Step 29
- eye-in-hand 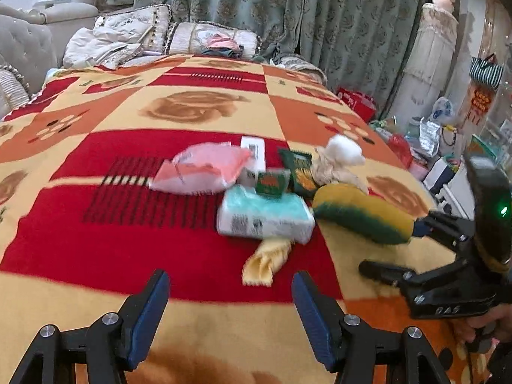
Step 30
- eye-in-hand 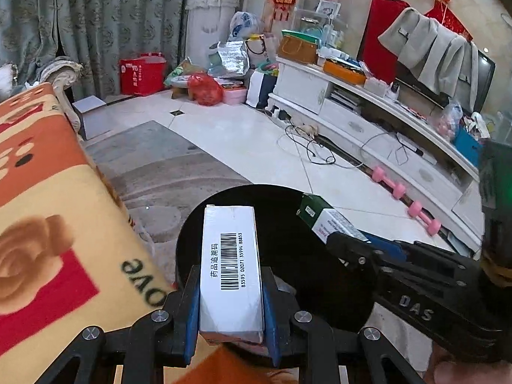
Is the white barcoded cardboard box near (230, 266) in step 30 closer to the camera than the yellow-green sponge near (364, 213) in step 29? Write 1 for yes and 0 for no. 1
